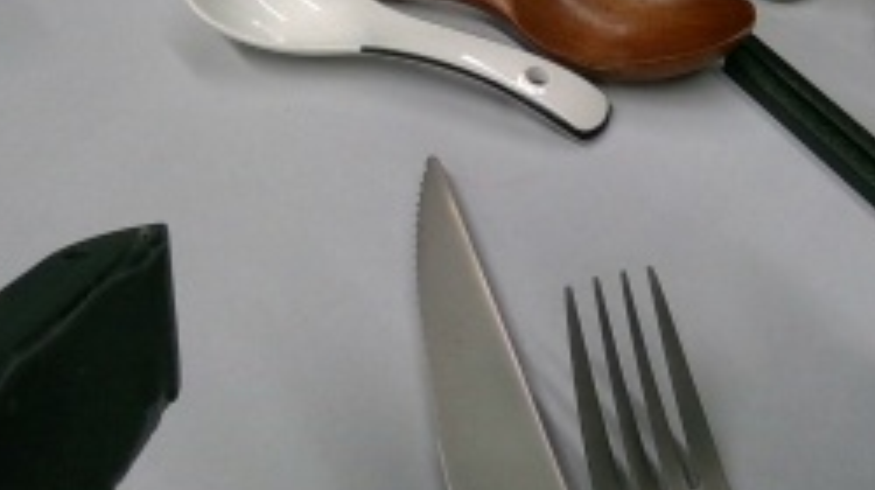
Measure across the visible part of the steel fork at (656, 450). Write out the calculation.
Actual span ~ 2.3 cm
Opposite edges: (591, 472), (708, 433)
Span in pixels = sqrt((708 - 591)**2 + (472 - 433)**2) = 123 px
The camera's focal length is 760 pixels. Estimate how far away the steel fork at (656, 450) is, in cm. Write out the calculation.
Distance = focal length * actual span / span in pixels = 760 * 2.3 / 123 = 14.2 cm
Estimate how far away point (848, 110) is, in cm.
19.3
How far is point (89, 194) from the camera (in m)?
0.199
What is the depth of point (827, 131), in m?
0.185
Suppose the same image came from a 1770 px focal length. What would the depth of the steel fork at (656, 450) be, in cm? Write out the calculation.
Distance = focal length * actual span / span in pixels = 1770 * 2.3 / 123 = 33.1 cm
